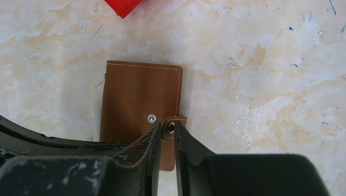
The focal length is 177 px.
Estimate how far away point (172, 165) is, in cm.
17.7
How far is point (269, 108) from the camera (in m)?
0.169
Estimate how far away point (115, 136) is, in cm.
17.8
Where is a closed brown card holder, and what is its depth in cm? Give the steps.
Pixel: (138, 94)
Endpoints: (101, 111), (186, 119)
Size in pixels = √((186 − 101)² + (119 − 111)²) = 85 px
Real size ≈ 8.7 cm
Depth = focal length × real size / size in pixels = 177 × 8.7 / 85 = 18.1 cm
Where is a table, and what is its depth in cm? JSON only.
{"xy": [265, 82], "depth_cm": 16.9}
